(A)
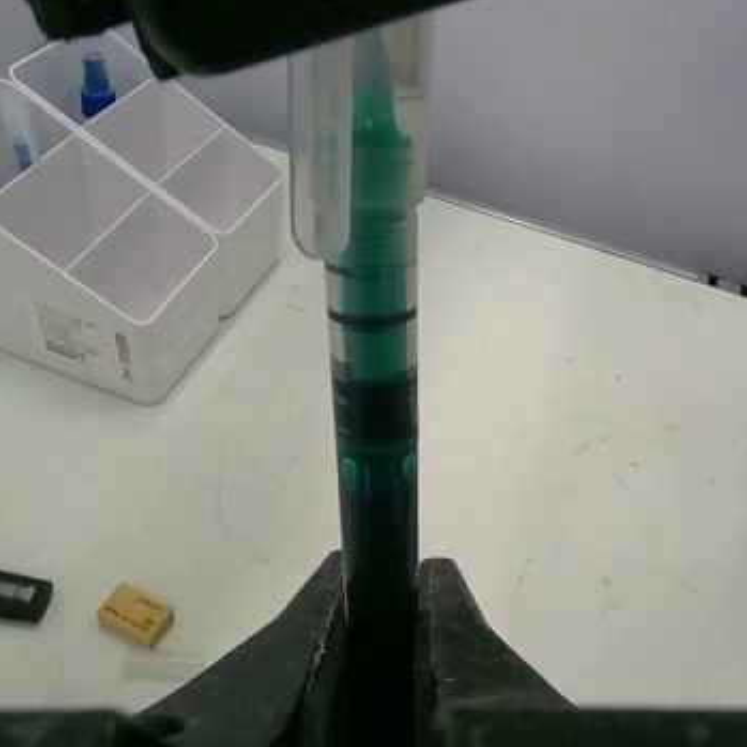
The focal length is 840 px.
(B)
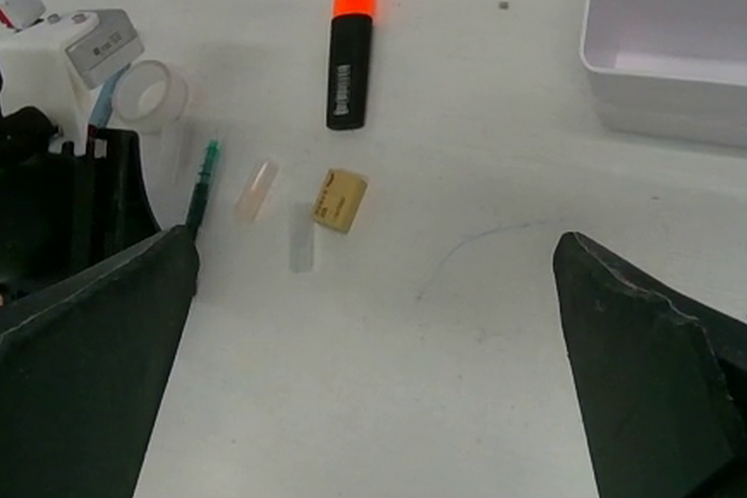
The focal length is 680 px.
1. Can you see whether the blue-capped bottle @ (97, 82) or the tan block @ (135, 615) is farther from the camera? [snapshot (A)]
blue-capped bottle
